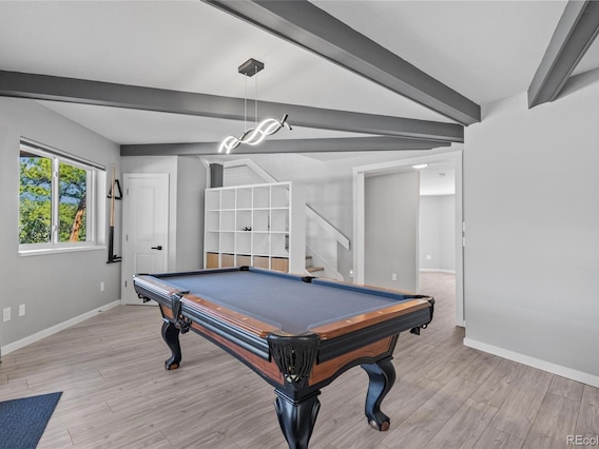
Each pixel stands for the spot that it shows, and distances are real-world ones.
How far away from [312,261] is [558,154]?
3.84 m

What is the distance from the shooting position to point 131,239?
4797 millimetres

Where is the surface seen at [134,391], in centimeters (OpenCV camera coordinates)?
(-122, 123, 228)

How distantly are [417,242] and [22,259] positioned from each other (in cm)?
528

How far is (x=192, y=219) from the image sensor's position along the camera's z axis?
5.22 meters

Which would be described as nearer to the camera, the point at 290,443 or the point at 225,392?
the point at 290,443

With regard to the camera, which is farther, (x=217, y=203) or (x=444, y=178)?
(x=444, y=178)

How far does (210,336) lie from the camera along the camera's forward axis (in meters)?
1.97

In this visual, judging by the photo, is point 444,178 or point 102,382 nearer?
point 102,382

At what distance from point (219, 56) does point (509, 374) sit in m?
3.43

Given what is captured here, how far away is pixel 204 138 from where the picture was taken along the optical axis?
4.49 metres

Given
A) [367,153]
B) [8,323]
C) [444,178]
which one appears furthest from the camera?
[444,178]

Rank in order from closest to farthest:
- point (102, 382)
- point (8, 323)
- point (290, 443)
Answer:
point (290, 443)
point (102, 382)
point (8, 323)

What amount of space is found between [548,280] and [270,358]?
2683 millimetres

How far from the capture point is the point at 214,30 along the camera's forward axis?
6.38 ft

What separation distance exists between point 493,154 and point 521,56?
105 centimetres

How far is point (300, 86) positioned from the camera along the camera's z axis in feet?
9.07

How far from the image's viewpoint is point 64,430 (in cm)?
184

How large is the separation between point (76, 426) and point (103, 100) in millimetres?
2497

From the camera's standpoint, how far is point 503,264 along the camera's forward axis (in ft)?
9.88

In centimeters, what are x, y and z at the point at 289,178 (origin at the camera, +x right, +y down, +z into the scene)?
(-20, -90, 614)

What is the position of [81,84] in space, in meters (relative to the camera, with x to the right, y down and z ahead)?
(-1.88, -1.20, 2.67)

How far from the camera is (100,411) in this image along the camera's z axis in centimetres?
203
